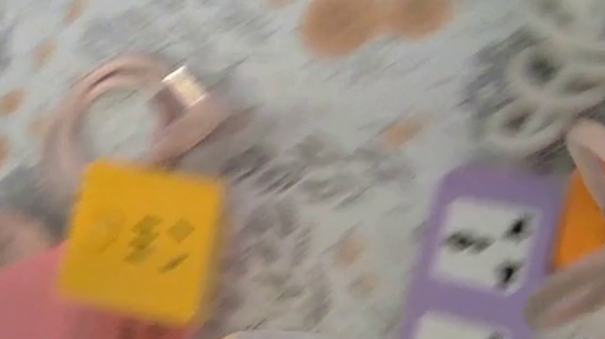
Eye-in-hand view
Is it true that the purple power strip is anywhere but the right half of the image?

no

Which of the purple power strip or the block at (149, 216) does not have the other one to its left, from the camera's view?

the block

